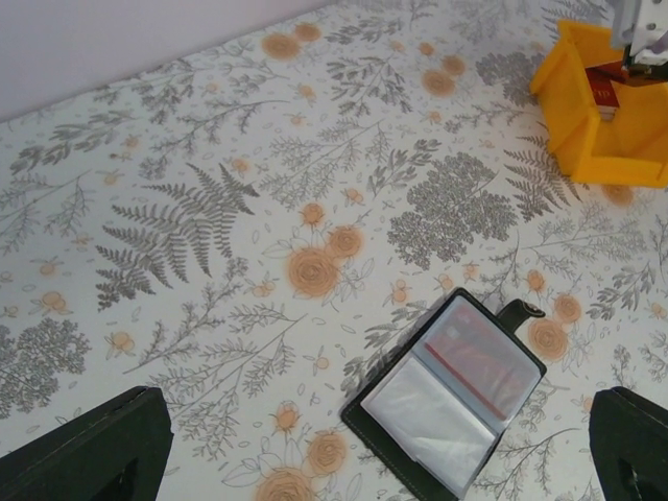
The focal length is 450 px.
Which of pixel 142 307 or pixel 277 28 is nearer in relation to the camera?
pixel 142 307

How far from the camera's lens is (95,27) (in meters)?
0.39

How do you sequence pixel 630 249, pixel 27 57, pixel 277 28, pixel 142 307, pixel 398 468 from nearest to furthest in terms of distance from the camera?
1. pixel 398 468
2. pixel 142 307
3. pixel 27 57
4. pixel 630 249
5. pixel 277 28

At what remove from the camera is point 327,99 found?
1.553ft

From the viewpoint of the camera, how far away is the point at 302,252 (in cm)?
39.5

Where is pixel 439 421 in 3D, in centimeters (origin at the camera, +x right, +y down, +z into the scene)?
(8.0, 12.9, 33.6)

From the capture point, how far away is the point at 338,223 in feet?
1.35

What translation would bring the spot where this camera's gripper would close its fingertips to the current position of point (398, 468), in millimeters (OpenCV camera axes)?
(37, 125, 233)

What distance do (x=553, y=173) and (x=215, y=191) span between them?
0.36 meters

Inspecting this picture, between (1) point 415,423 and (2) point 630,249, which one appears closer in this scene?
(1) point 415,423

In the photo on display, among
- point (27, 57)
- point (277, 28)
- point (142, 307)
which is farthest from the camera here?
point (277, 28)

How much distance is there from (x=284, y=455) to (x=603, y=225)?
392 mm

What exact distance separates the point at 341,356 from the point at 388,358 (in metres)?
0.04

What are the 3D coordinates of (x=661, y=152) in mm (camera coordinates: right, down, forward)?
(356, -107, 459)

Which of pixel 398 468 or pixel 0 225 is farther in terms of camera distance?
pixel 0 225

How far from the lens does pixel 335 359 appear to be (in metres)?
0.36

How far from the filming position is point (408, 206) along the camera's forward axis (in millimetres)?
432

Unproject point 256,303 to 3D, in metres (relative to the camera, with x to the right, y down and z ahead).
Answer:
(-0.062, 0.042, 0.370)

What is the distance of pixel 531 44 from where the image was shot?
22.49 inches

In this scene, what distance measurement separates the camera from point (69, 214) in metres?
0.38

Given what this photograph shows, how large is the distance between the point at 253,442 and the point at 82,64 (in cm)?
35.3

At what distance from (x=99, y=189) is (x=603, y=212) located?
49.6 cm

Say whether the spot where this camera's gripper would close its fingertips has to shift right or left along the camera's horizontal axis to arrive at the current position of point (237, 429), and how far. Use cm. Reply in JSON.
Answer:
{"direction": "left", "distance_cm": 7.8}

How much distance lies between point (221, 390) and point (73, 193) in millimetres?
205

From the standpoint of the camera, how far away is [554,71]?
491 mm

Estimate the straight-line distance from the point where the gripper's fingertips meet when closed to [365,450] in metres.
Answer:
0.27

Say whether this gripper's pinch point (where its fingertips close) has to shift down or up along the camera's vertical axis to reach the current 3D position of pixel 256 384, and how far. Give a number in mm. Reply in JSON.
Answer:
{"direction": "down", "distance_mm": 66}
